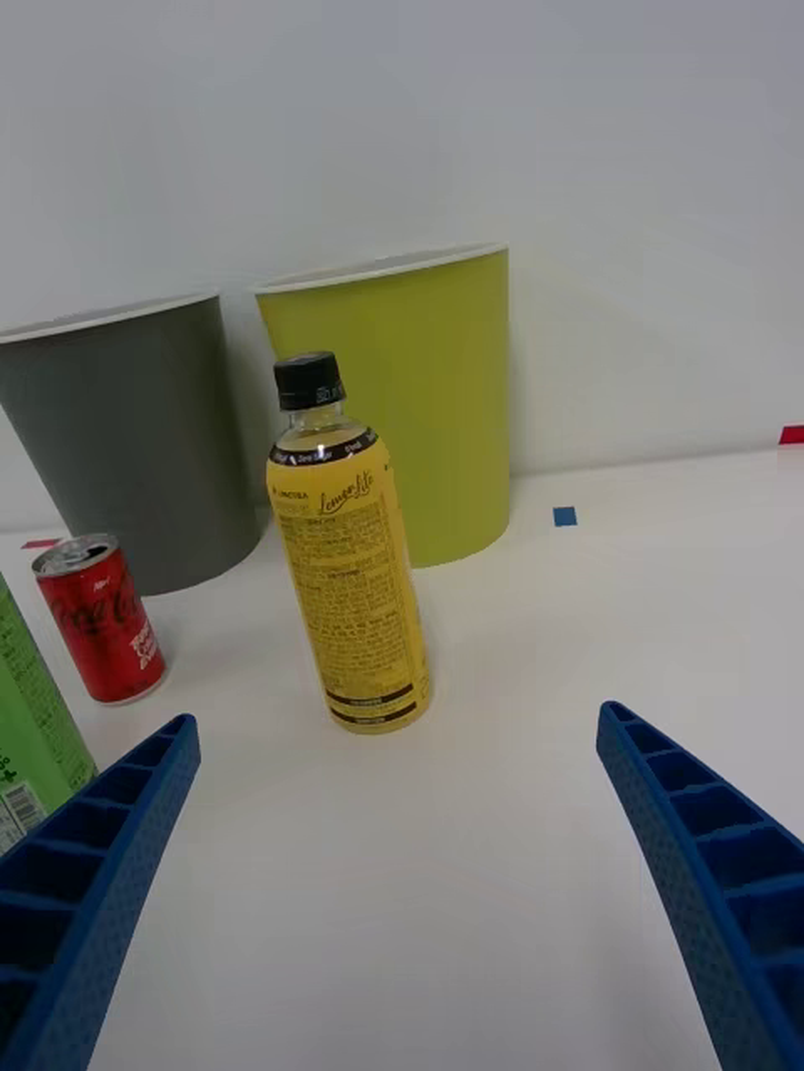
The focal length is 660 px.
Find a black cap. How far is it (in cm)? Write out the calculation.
Position in the image: (305, 380)
Edges: (278, 386), (338, 374)
Size in the image = sqrt((338 - 278)**2 + (386 - 374)**2) = 61 px
True size ~ 2.9 cm
Depth = focal length * true size / size in the image = 660 * 2.9 / 61 = 31.4 cm
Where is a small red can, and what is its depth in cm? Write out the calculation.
Position in the image: (91, 593)
Edges: (68, 539), (132, 699)
Size in the image = sqrt((132 - 68)**2 + (699 - 539)**2) = 172 px
True size ~ 11.4 cm
Depth = focal length * true size / size in the image = 660 * 11.4 / 172 = 43.7 cm
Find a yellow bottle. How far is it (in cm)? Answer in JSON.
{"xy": [334, 496], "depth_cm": 30.9}
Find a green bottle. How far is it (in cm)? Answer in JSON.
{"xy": [42, 757], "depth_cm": 30.7}
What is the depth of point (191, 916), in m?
0.292
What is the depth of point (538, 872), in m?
0.284
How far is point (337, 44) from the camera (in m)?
0.513
